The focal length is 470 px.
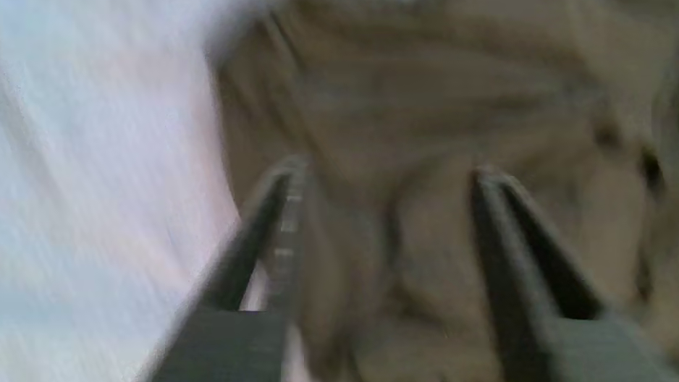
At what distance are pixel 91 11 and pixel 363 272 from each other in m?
0.133

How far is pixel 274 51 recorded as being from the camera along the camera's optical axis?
0.181m

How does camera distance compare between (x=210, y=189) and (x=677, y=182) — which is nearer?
(x=210, y=189)

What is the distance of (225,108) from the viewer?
17.9cm

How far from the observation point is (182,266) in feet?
0.612

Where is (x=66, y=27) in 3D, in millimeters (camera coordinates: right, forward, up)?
(-89, 154, 54)

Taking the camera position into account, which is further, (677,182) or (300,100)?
(677,182)

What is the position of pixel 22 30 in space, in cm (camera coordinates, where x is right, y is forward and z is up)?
(-10.1, 15.0, 5.1)

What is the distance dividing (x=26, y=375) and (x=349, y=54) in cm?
17.2

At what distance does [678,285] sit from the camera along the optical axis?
0.838 feet

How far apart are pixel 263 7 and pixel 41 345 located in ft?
0.493

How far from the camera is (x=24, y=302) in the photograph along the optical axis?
169 millimetres

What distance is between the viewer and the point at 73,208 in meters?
0.167

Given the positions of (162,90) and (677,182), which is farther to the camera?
(677,182)

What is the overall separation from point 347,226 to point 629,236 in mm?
161

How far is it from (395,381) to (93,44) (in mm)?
172

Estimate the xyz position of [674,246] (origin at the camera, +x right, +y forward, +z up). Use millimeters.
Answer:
(183, 250, -30)

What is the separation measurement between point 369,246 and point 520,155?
7.9cm

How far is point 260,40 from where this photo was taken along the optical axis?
0.178 m

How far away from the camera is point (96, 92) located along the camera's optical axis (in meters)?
0.161

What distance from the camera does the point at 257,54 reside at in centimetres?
17.9
